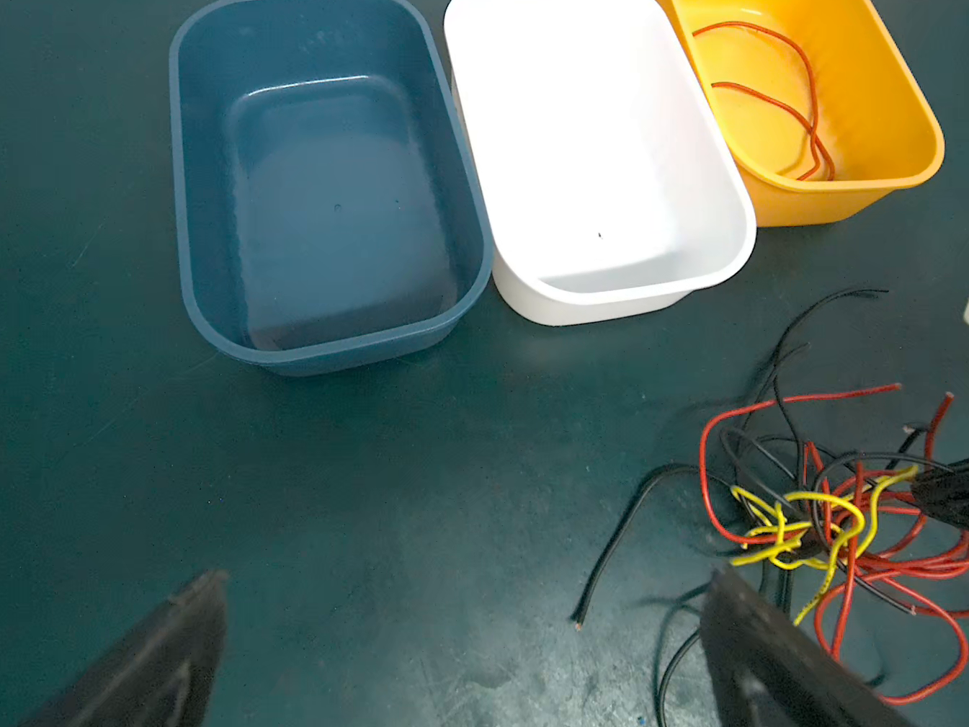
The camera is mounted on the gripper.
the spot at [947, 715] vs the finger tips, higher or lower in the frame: lower
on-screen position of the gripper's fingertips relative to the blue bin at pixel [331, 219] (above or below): below
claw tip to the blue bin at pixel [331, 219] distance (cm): 28.5
